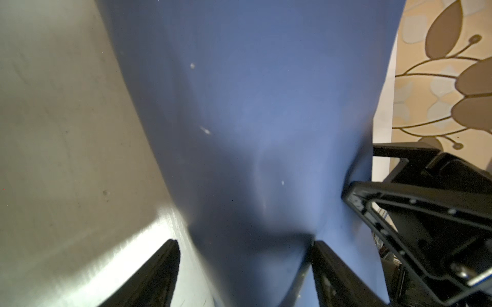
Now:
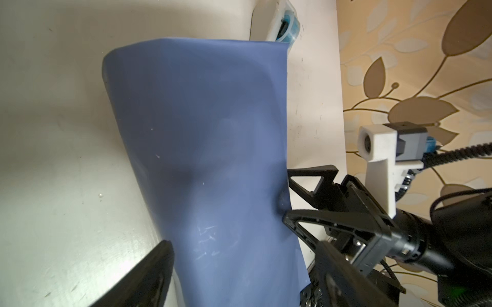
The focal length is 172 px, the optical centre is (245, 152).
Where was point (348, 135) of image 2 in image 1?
[397, 108]
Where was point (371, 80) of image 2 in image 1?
[439, 35]
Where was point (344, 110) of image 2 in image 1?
[396, 76]
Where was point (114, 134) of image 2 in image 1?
[121, 94]
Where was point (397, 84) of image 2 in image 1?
[478, 37]
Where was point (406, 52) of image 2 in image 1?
out of view
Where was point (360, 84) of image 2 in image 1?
[421, 40]
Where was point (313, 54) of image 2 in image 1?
out of view
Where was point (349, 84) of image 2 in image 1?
[405, 41]
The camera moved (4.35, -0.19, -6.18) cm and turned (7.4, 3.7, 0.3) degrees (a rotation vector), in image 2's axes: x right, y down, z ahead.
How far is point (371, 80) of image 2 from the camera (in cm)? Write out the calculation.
Same point in image 1: (439, 35)
Lens distortion: small, but non-square pixels can throw off triangulation
Depth by eye ≈ 53.8 cm
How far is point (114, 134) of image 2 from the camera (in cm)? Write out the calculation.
Same point in image 1: (121, 94)
Lens distortion: small
Corrected for the turn = (121, 94) rotated by (-7.4, -3.7, -0.3) degrees = (108, 116)
Disparity in y = 116 - 134 = -18 px
Pixels from centre = 116 - 152 = -36 px
Depth = (focal length * move down - pixels from centre * move ahead) / disparity = (172 * (-0.19) - (-36) * (-6.18)) / (-18) = (-32.68 - 222.48) / (-18) = -255.16 / (-18) = 14.2 cm
